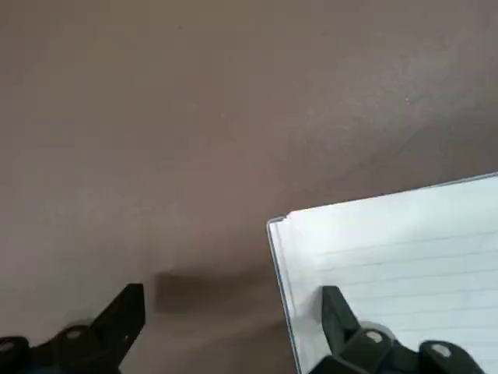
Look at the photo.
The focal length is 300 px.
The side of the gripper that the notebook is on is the right.
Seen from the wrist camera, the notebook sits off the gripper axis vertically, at 2.2 cm up.
